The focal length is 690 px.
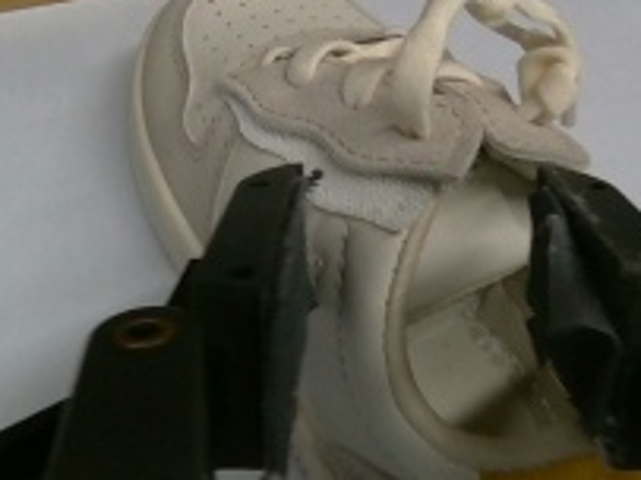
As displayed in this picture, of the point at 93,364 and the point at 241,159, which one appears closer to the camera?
the point at 93,364

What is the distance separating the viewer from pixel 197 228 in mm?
137

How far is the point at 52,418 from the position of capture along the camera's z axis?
0.238ft

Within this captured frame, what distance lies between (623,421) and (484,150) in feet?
0.146

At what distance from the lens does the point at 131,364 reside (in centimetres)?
6.6

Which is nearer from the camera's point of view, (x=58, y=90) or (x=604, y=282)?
(x=604, y=282)

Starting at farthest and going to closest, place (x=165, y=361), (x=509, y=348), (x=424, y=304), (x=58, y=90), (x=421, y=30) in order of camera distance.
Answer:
1. (x=58, y=90)
2. (x=509, y=348)
3. (x=424, y=304)
4. (x=421, y=30)
5. (x=165, y=361)

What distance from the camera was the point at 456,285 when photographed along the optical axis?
4.56 inches

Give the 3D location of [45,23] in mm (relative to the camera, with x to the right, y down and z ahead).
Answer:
(-77, -61, 195)

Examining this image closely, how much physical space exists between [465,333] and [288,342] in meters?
0.086

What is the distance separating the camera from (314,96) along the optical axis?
0.390 feet

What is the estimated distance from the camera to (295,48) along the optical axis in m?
0.133

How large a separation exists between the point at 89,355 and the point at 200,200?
0.222 feet

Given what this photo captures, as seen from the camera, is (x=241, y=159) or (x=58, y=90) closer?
(x=241, y=159)

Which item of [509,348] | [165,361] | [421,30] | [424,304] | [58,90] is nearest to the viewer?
[165,361]

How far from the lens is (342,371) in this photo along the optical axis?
0.312 feet

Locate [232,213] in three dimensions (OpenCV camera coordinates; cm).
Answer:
(-1.1, -0.4, 8.9)

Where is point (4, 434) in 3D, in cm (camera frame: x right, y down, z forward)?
(-3.0, 1.9, 7.0)

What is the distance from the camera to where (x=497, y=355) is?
157 mm

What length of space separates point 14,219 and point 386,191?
0.104 meters

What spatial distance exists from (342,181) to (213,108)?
0.051 meters

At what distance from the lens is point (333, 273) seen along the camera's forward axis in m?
0.094
